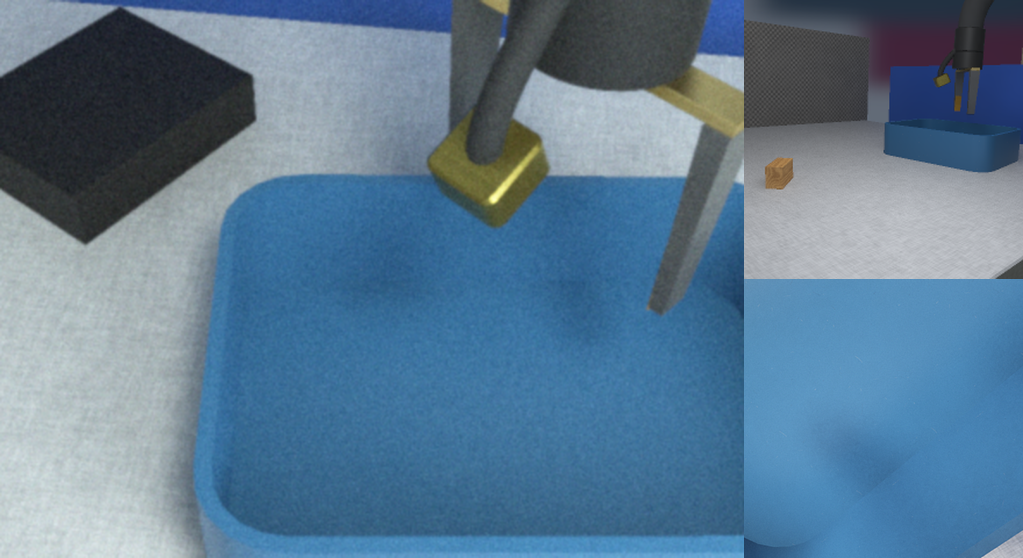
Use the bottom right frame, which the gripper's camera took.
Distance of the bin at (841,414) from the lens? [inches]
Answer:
7.4in
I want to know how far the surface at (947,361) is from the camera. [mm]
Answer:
180mm
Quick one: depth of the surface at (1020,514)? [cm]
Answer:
13.2cm
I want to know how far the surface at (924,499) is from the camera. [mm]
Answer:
173mm
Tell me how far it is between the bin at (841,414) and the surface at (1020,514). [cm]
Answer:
9.5cm
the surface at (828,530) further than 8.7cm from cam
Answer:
yes
